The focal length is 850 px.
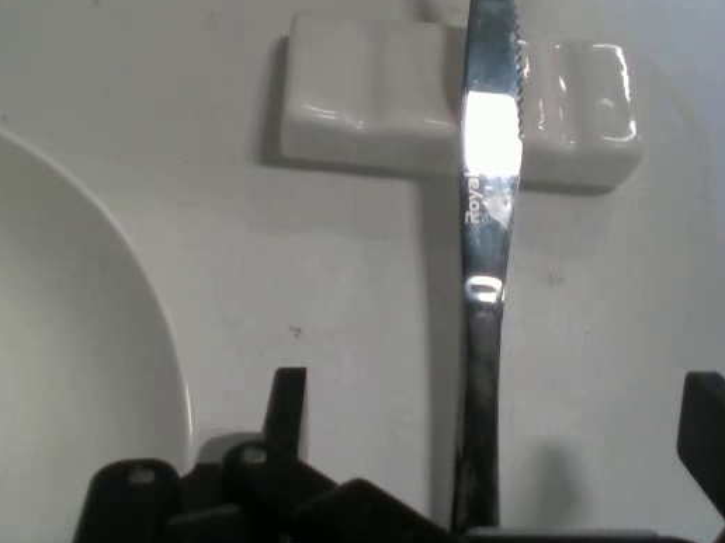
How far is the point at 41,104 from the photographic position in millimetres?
242

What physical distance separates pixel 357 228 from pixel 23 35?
11.4 centimetres

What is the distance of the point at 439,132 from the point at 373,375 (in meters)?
0.070

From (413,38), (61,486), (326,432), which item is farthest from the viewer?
(413,38)

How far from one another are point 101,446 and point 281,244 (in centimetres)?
7.3

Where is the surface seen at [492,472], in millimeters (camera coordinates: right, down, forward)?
(33, 52, 222)

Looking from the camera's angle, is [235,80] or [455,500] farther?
[235,80]

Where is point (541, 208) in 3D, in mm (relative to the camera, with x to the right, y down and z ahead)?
(54, -19, 257)

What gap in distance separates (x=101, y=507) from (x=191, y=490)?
0.019 metres

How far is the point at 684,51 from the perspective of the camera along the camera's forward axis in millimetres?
283

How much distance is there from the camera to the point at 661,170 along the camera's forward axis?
0.877 feet

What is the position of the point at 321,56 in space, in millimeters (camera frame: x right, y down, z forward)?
(-12, -61, 240)

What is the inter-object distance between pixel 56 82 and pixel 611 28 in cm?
17.6

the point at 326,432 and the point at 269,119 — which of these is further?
the point at 269,119

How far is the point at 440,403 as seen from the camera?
233mm

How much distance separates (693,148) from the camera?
0.892ft

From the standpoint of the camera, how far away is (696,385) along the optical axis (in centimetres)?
16.4

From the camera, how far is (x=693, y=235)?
0.262 m

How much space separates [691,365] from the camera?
248 millimetres

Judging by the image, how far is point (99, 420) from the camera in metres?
0.207

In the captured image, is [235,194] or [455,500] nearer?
[455,500]

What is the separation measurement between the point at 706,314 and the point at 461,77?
0.100m

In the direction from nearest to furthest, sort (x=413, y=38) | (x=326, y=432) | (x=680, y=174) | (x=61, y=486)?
(x=61, y=486), (x=326, y=432), (x=413, y=38), (x=680, y=174)
